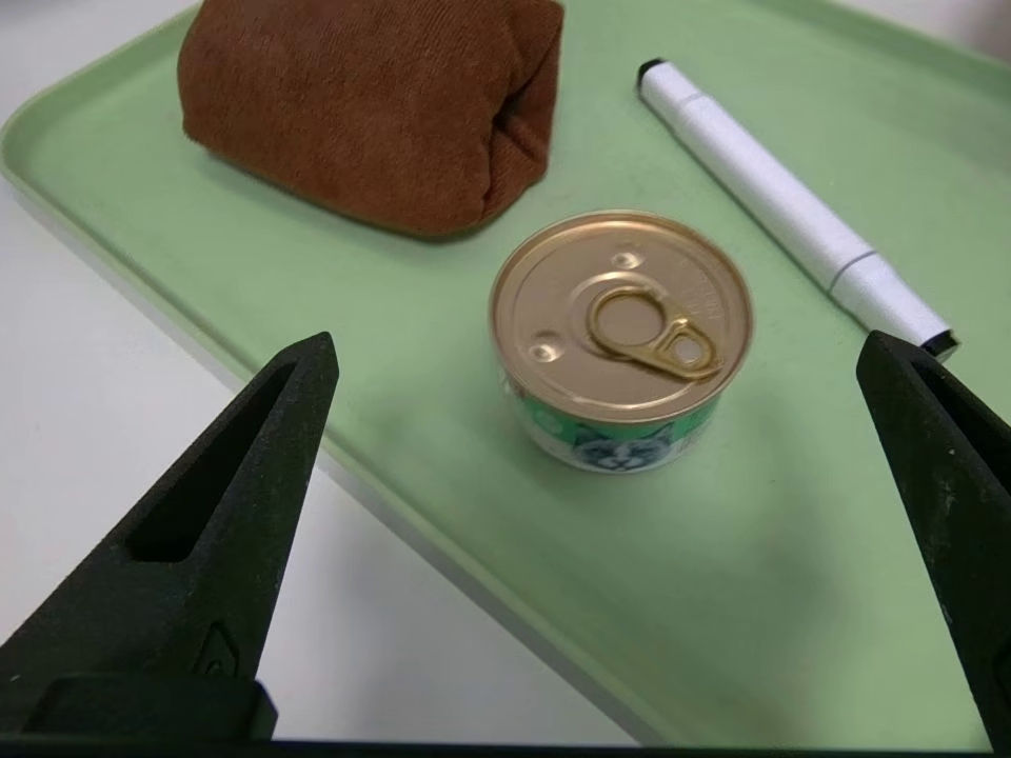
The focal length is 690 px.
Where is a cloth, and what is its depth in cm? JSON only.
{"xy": [374, 101], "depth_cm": 20.4}
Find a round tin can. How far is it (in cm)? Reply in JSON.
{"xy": [621, 319], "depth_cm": 17.5}
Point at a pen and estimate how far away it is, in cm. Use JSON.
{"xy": [828, 248], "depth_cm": 20.9}
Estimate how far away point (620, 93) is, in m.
0.273
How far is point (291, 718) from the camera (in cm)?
16.1
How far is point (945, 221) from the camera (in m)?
0.231
